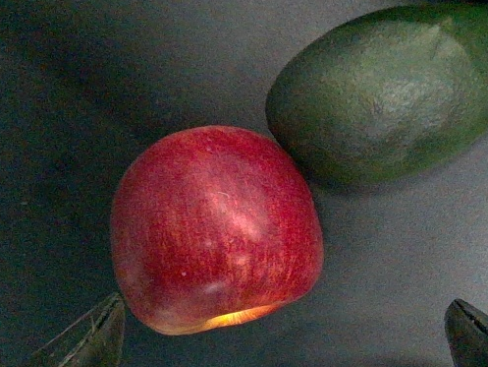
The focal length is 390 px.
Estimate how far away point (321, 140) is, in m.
0.128
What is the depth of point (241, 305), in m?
0.122
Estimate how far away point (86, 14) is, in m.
0.201
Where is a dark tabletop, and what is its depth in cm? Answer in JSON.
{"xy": [57, 100], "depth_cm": 21.3}
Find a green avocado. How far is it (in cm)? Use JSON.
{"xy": [409, 81], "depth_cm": 11.5}
